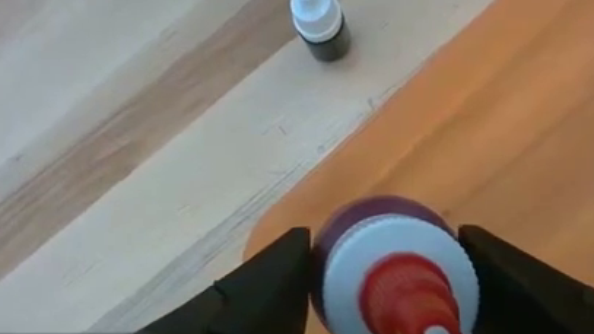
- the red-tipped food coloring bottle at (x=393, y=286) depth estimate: 76 mm.
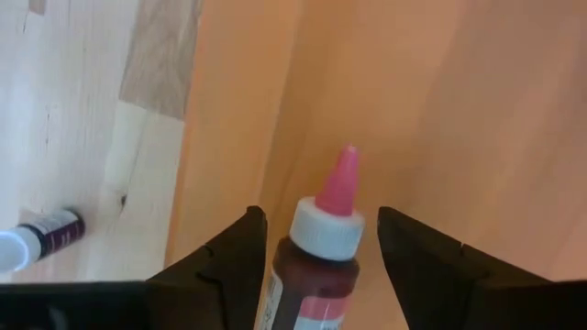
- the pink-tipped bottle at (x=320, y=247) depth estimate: 107 mm.
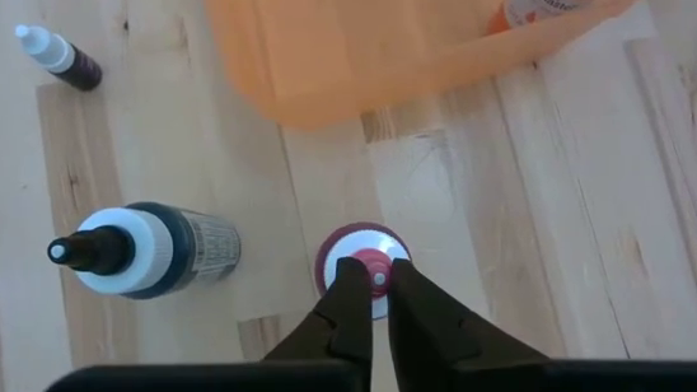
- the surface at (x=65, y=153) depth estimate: 226 mm.
